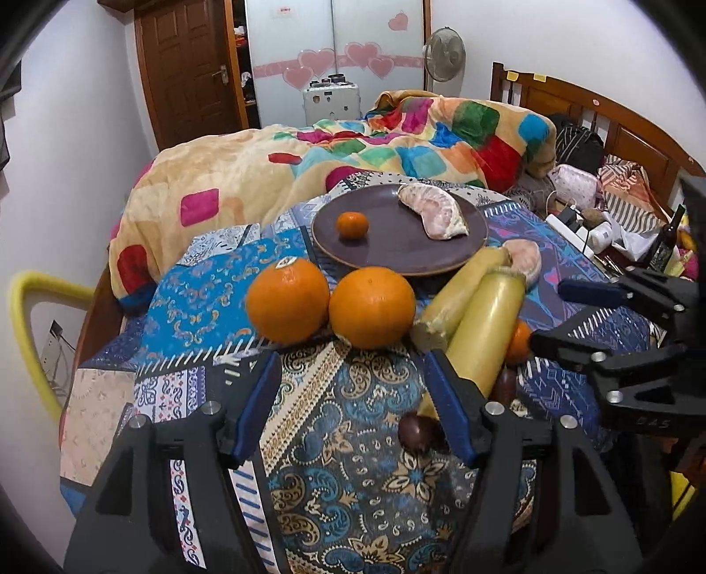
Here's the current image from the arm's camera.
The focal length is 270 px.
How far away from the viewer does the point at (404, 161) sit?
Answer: 57.3 cm
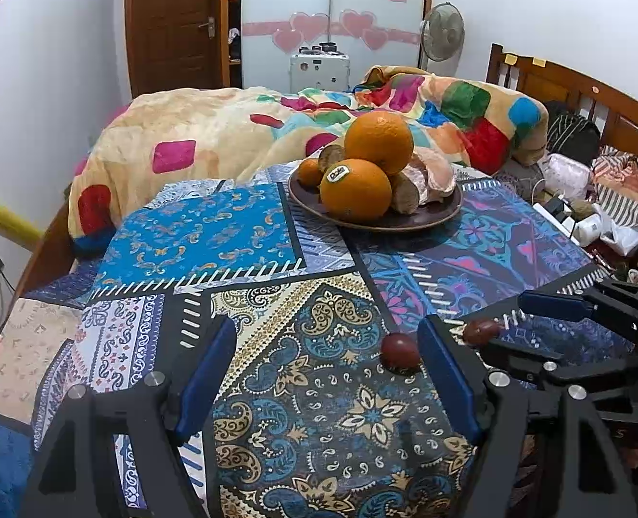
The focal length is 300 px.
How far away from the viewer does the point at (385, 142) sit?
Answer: 23.8 cm
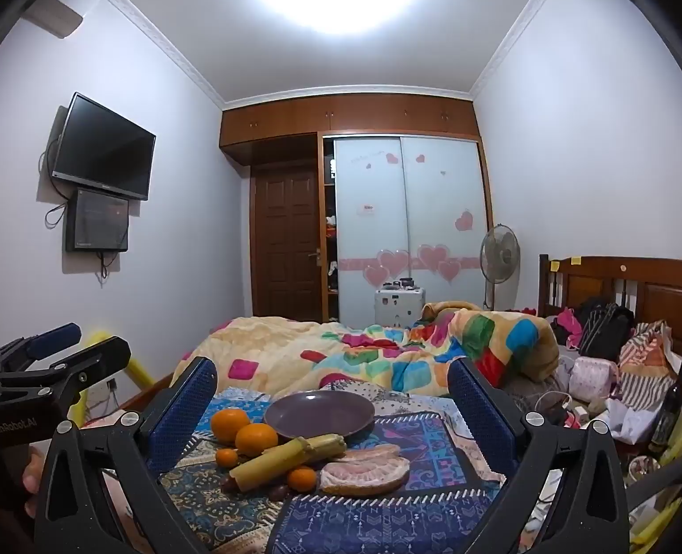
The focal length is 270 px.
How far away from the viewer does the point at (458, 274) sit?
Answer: 223.8 cm
